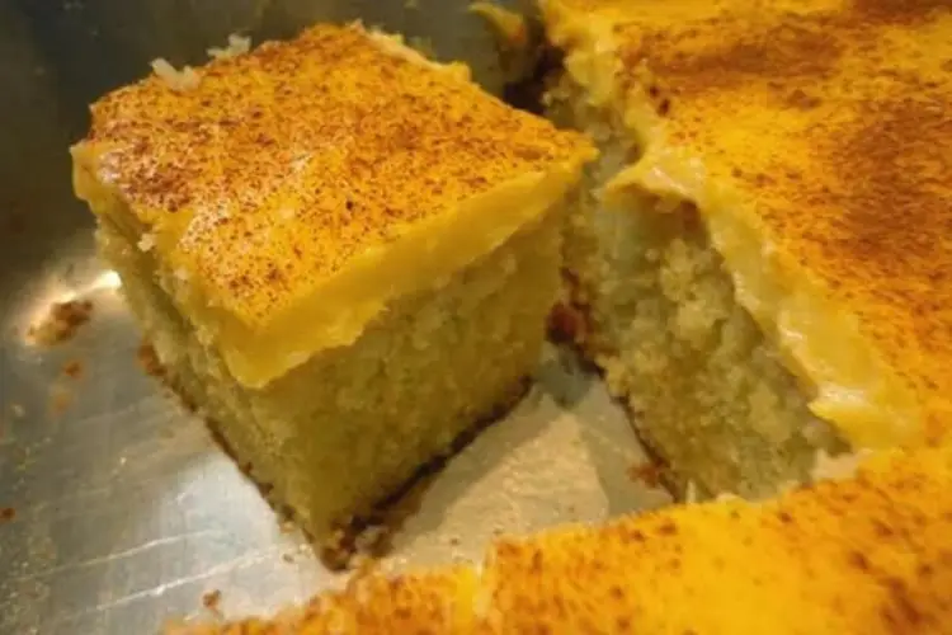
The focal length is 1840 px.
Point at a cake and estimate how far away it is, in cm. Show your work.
Pixel: (331, 253)
Edges: (149, 78), (491, 413)
Size in the image = sqrt((491 - 149)^2 + (413 - 78)^2) = 479 px
True size: about 6.2 cm
Distance from the camera = focal length * true size / size in the image = 1840 * 6.2 / 479 = 23.8 cm
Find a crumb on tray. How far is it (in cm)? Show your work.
Pixel: (61, 321)
Edges: (31, 339), (92, 302)
Size in the image = sqrt((92 - 31)^2 + (339 - 302)^2) = 71 px
True size: about 1.1 cm
Distance from the camera = focal length * true size / size in the image = 1840 * 1.1 / 71 = 28.5 cm
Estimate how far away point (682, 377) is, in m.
0.247
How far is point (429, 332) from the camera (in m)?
0.238
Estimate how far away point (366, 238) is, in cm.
22.4
